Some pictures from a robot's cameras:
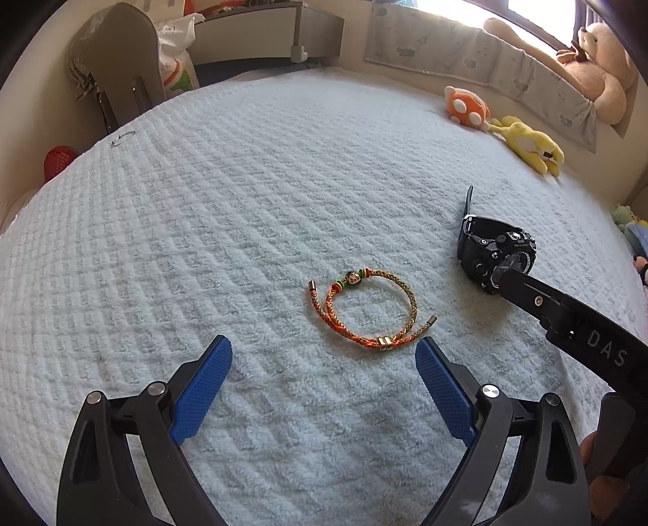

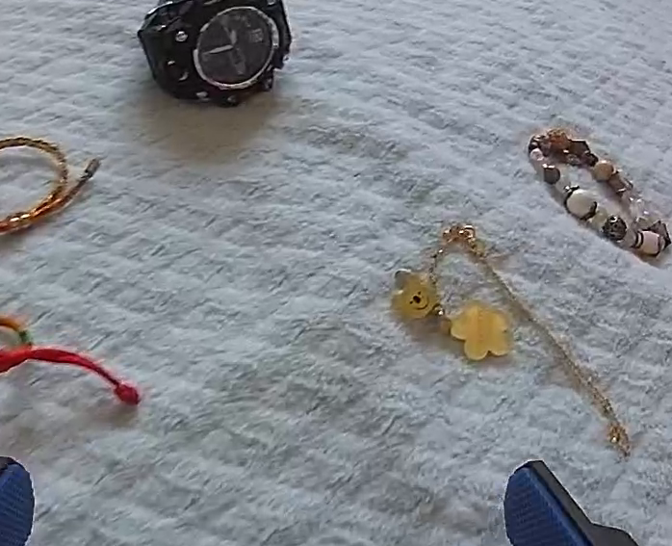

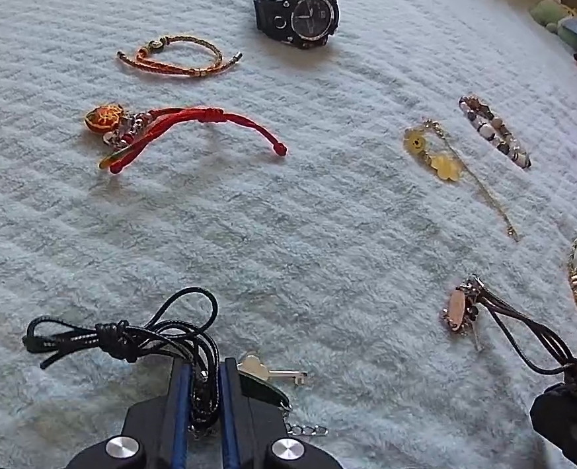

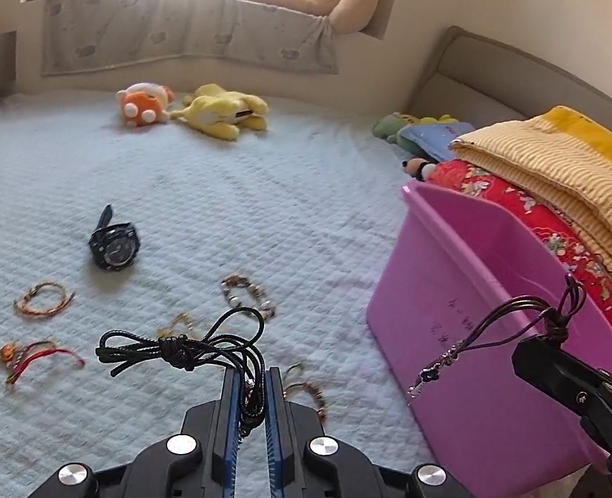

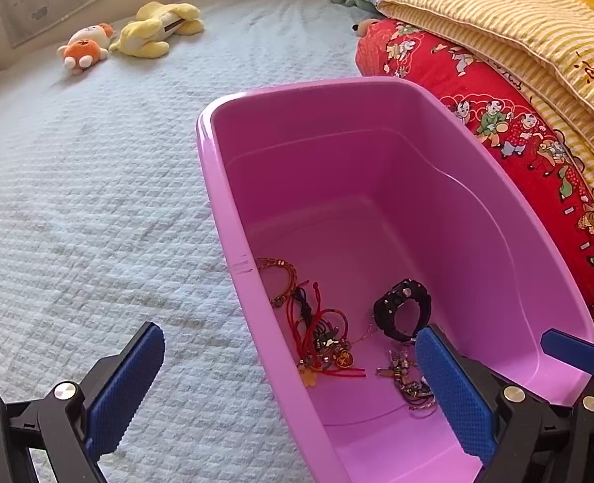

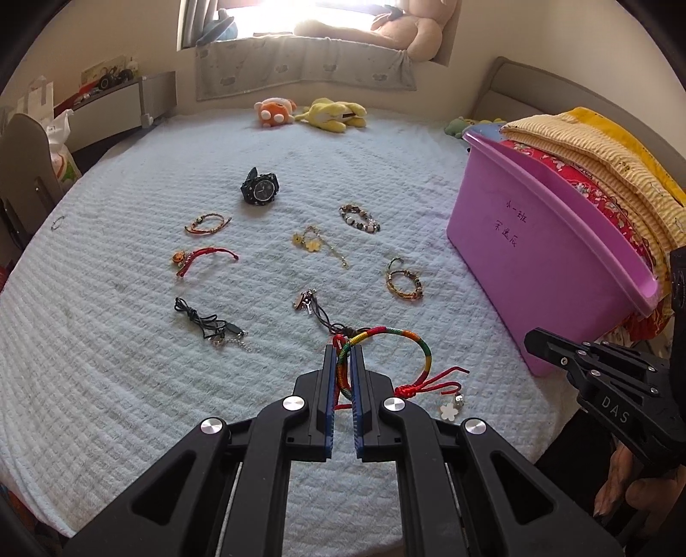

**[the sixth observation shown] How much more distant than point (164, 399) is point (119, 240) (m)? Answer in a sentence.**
The depth of point (119, 240) exceeds that of point (164, 399) by 0.129 m.

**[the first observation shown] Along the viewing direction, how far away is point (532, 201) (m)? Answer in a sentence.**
The camera is separated from point (532, 201) by 0.285 m.

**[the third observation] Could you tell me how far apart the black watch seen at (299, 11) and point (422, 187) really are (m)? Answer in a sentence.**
The black watch seen at (299, 11) and point (422, 187) are 0.167 m apart.

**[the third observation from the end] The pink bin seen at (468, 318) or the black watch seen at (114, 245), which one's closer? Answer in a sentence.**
In the comparison between the black watch seen at (114, 245) and the pink bin seen at (468, 318), the closer to the camera is the pink bin.

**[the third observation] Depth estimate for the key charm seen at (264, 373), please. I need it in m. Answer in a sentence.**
The depth at the key charm seen at (264, 373) is 0.129 m.

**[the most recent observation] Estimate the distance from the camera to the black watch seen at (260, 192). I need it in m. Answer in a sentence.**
The black watch seen at (260, 192) sits 0.421 m from the camera.

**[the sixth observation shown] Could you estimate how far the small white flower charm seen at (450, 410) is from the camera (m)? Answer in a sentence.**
Along the camera's viewing axis, the small white flower charm seen at (450, 410) is 0.230 m out.

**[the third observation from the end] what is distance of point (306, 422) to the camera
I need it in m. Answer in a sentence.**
The distance between the lens and point (306, 422) is 0.087 m.

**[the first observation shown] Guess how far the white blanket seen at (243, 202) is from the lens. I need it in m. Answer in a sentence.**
The distance between the lens and the white blanket seen at (243, 202) is 0.191 m.

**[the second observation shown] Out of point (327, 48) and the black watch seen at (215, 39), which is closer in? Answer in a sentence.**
Between point (327, 48) and the black watch seen at (215, 39), the lens is nearest to the black watch seen at (215, 39).

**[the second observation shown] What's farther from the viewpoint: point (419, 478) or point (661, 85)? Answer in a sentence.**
From the camera's viewpoint, the farther of point (419, 478) and point (661, 85) is point (661, 85).

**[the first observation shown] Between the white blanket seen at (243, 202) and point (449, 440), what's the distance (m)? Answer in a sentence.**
A straight line from the white blanket seen at (243, 202) to point (449, 440) would be 0.219 m long.

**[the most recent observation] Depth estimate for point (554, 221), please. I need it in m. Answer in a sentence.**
Point (554, 221) sits 0.208 m from the camera.

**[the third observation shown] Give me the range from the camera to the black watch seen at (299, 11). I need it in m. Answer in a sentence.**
The distance from the camera to the black watch seen at (299, 11) comes out to 0.278 m.

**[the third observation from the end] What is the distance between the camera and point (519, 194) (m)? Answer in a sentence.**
Seen from the camera, point (519, 194) lies at a depth of 0.571 m.

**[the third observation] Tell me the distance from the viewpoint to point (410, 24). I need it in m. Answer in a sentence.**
Seen from the camera, point (410, 24) lies at a depth of 0.419 m.

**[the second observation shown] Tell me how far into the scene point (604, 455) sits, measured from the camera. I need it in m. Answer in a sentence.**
Looking through the camera, point (604, 455) is about 0.161 m away.

